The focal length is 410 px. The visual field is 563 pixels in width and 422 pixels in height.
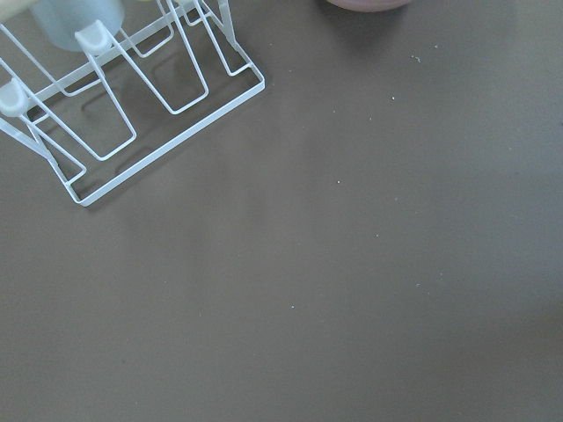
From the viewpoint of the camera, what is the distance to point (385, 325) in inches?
15.20

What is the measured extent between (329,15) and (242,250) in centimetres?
28.0

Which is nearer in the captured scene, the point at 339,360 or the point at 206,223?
the point at 339,360

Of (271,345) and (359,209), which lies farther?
(359,209)

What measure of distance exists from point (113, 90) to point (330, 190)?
10.15 inches

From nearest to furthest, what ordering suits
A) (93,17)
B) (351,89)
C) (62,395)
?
(93,17) < (62,395) < (351,89)

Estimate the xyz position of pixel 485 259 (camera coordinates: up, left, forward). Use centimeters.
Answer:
(-4.5, -19.8, 39.8)

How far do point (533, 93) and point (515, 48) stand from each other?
0.182ft

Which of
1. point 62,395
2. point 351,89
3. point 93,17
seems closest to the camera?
point 93,17

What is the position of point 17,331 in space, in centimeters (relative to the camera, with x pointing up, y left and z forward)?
(-11.2, 25.2, 38.8)

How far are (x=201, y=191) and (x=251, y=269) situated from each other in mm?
95

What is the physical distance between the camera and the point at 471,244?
0.402m

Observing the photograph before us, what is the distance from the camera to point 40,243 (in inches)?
16.00

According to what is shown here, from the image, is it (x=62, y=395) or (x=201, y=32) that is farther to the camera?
(x=201, y=32)

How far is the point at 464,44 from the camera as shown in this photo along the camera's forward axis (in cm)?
45.0

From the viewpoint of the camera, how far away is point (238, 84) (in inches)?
17.36

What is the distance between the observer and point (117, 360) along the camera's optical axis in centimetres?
38.2

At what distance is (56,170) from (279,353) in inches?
11.31

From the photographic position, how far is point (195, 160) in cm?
42.4

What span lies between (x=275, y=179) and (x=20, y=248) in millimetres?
263

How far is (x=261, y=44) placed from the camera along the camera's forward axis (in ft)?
1.484

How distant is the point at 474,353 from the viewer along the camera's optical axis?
38.0 cm

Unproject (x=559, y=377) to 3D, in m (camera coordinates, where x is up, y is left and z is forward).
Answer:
(-0.151, -0.256, 0.374)
